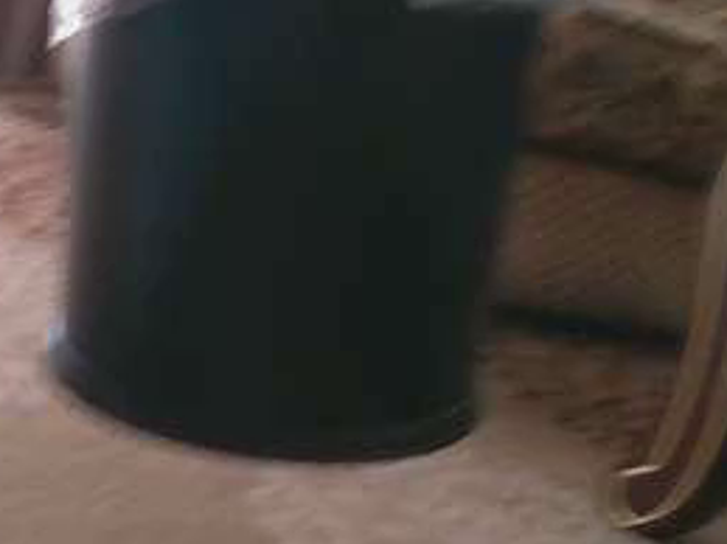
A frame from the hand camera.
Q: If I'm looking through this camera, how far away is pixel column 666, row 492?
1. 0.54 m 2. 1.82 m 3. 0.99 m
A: 3.
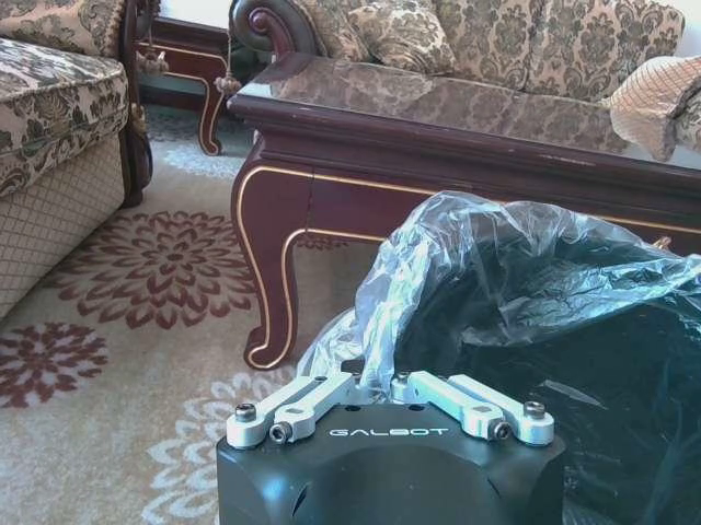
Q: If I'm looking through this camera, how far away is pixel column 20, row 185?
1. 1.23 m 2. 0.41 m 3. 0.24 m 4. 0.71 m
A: 4.
